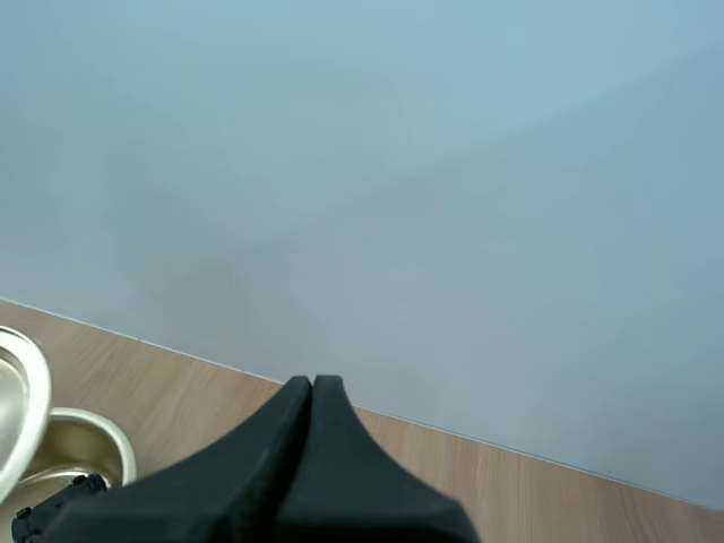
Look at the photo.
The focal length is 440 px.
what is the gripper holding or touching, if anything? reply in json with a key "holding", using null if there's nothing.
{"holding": null}
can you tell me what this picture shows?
a dark gripper is over a wood-grain surface next to a plain pale blue-grey wall, with shiny metal containers and a small black object at the lower left.
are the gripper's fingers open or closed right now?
closed, tips together
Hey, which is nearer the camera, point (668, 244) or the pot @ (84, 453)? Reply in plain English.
Of point (668, 244) and the pot @ (84, 453), the lower depth value goes to point (668, 244).
